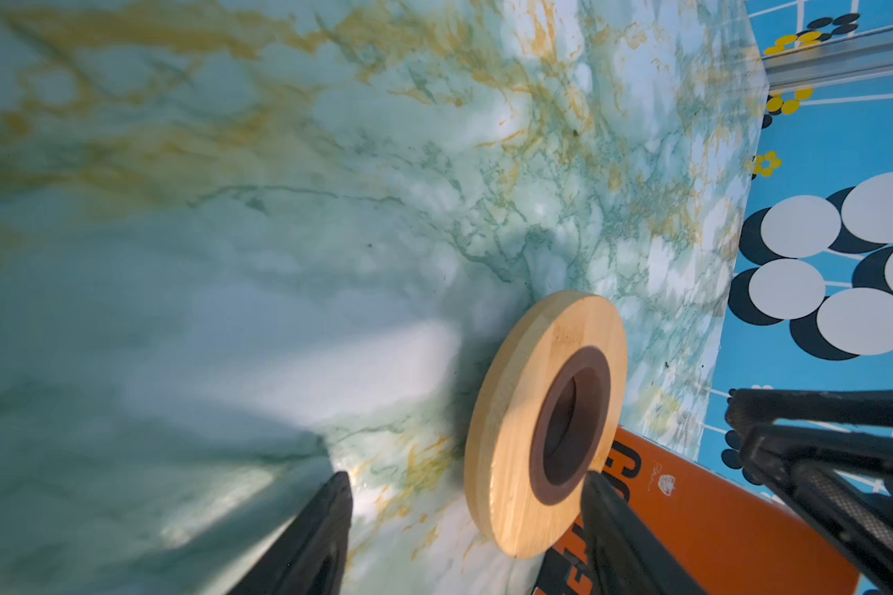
Gripper aimed at the brown coffee filter at [548, 405], within 0.02 m? Yes or no? no
how far forward must the claw go to be level with the brown coffee filter at [548, 405]
No need to be exact. Answer in a sentence. To be level with the brown coffee filter at [548, 405], the gripper must still advance 0.03 m.
